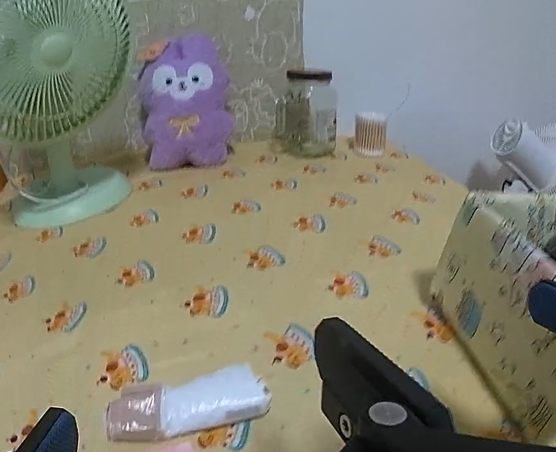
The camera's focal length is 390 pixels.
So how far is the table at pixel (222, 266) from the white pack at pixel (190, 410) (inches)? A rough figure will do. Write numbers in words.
seven inches
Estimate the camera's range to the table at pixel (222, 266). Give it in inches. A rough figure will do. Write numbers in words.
fourteen inches
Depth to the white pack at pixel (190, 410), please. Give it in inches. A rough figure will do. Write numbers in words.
eight inches
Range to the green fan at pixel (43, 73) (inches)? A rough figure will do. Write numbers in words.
thirteen inches
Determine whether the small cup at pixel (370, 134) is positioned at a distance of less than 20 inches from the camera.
nope
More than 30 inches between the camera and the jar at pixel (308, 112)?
nope
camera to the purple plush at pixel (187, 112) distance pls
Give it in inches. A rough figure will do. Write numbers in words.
twenty-two inches
